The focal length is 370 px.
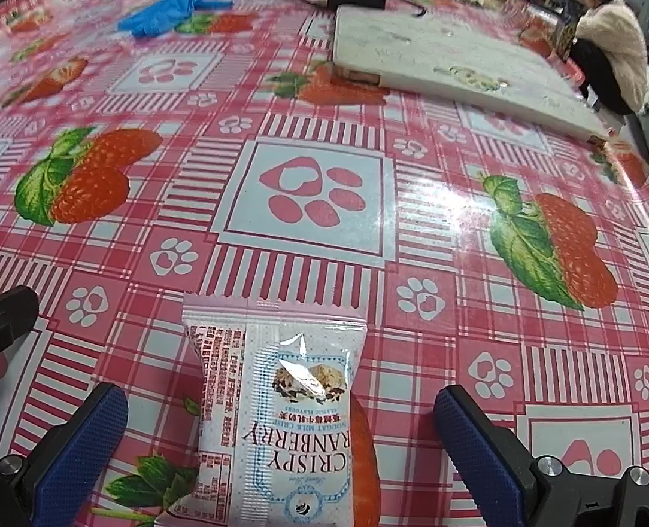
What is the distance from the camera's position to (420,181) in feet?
0.57

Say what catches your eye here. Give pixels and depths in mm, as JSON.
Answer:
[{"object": "pink-and-white cranberry crisp packet", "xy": [276, 422], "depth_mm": 86}]

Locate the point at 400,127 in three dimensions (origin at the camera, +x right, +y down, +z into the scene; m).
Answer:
(0.046, -0.079, 0.202)

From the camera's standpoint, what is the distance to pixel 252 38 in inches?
10.73

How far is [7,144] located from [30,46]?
29.2 cm

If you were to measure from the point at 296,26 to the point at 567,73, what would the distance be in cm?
31.1

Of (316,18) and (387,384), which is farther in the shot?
(316,18)

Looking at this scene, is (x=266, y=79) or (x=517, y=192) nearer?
(x=517, y=192)

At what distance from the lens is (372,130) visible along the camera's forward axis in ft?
0.64

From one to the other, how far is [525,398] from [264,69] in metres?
0.25

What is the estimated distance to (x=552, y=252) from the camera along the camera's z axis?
6.22 inches

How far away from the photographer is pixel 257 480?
77mm

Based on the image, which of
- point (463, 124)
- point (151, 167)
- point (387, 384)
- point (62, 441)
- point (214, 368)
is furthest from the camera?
point (463, 124)

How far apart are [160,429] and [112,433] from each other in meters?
0.02

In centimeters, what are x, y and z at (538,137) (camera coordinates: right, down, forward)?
(15.8, -9.2, 22.6)

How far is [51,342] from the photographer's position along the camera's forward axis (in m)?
0.11

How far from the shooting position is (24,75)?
244mm

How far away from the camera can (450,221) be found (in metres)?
0.16
